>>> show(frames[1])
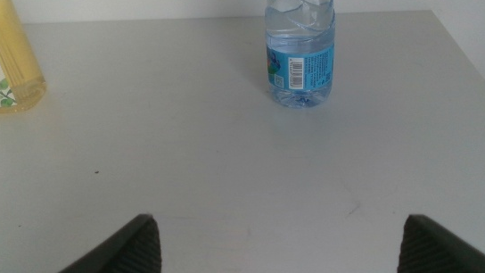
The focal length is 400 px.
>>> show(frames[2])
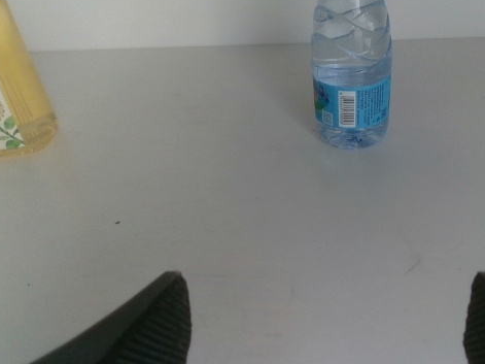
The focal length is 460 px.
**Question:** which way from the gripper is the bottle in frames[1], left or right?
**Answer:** Left.

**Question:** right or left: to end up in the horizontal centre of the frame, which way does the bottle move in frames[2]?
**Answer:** Right.

